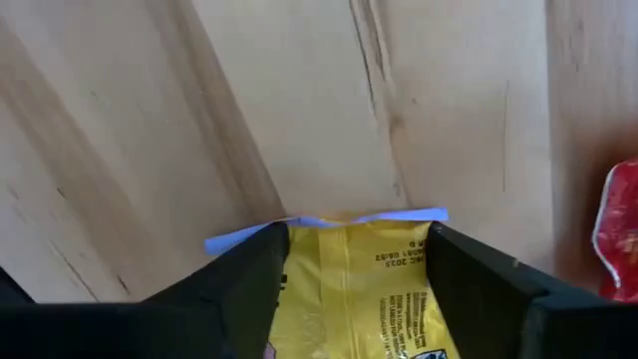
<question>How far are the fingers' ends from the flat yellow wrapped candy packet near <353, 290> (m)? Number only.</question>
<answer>0.019</answer>
